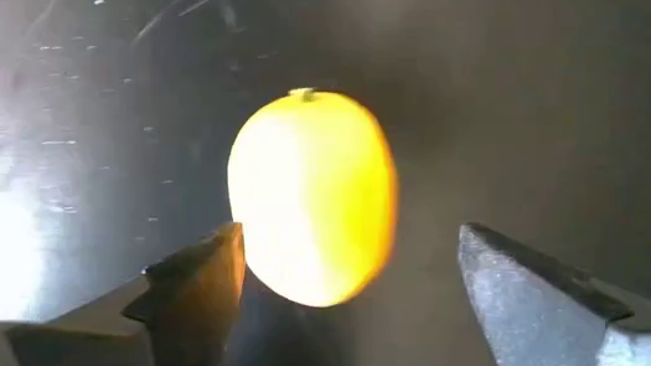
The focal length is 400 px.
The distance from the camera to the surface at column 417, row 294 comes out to 0.187 metres.
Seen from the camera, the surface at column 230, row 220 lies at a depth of 0.180 metres.
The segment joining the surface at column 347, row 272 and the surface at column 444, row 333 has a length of 0.097 metres.
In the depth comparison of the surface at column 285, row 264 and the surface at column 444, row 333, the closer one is the surface at column 285, row 264.
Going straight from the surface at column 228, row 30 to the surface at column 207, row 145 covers 0.048 metres.
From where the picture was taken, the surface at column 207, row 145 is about 0.169 metres away.
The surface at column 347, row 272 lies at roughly 0.122 metres from the camera.
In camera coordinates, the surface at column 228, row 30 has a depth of 0.154 metres.
